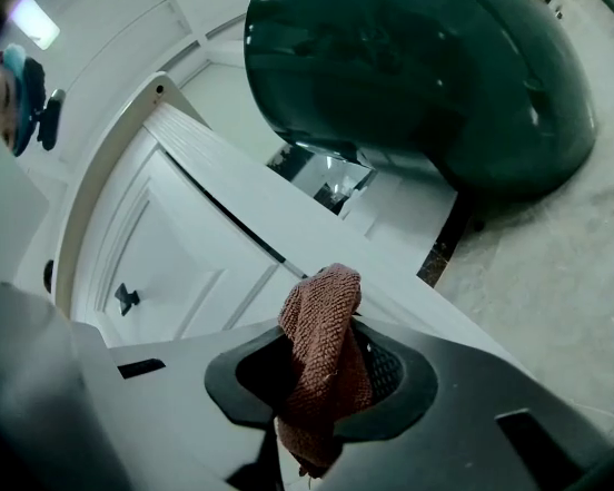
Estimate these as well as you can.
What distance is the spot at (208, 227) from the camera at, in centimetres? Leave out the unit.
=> 13.7
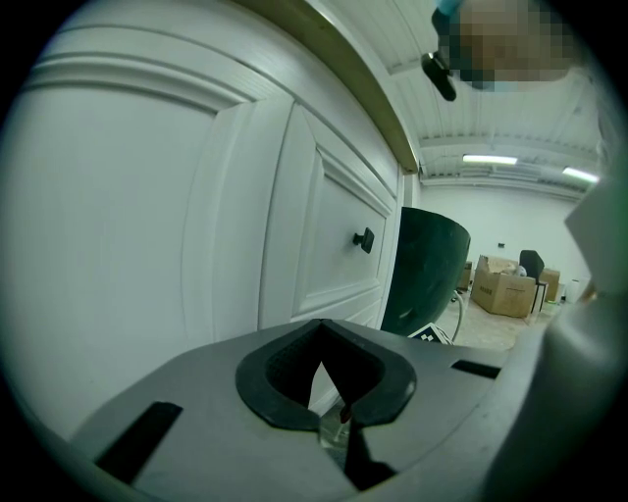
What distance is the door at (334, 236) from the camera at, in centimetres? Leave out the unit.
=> 16.1
